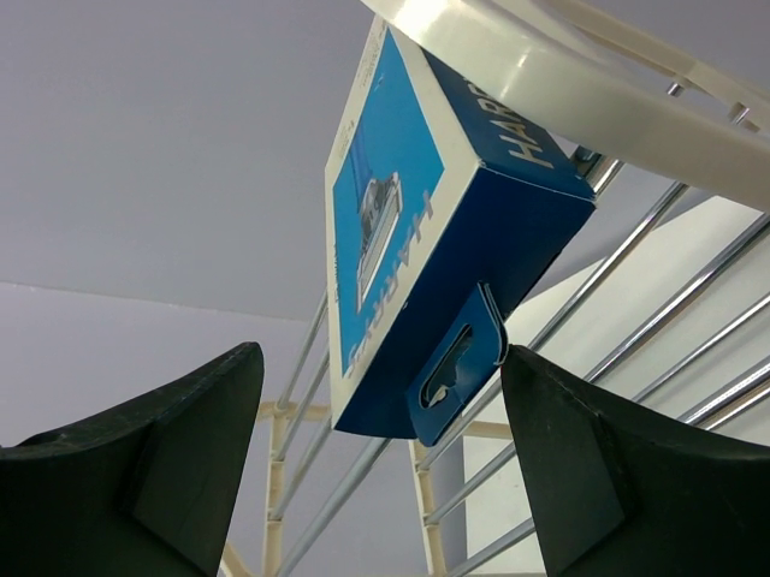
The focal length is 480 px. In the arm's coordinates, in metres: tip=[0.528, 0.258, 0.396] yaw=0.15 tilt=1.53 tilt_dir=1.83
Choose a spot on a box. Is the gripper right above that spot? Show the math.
Box: pixel (455, 198)
Where the gripper would land: (381, 347)
Offset right in the image ≈ 0.052 m
Offset up in the image ≈ 0.016 m
Image right, in the arm's axes = (cos(yaw), sin(yaw)) = (cos(0.15), sin(0.15)) = (0.989, 0.149)
Image up, in the arm's axes = (-sin(yaw), cos(yaw)) = (-0.149, 0.989)
Move = offset right · image right + offset up · image up = 0.052 · (0.989, 0.149) + 0.016 · (-0.149, 0.989) = (0.049, 0.024) m
Target = tip + move = (0.528, 0.258) + (0.049, 0.024) = (0.577, 0.282) m
Distance to move = √(0.049² + 0.024²) = 0.055 m
Lined up (within 0.02 m)? 0.055 ≥ 0.02, so no
